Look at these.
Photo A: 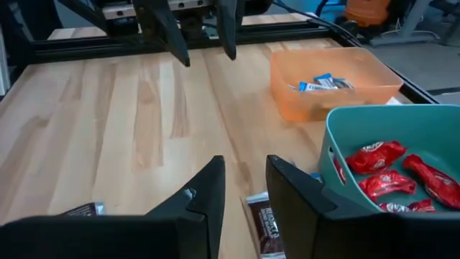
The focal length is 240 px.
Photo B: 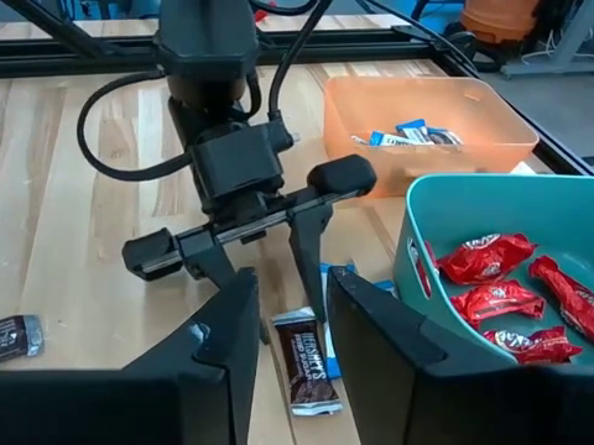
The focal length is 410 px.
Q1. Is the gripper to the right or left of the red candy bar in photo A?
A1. left

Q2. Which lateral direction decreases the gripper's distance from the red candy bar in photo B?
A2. right

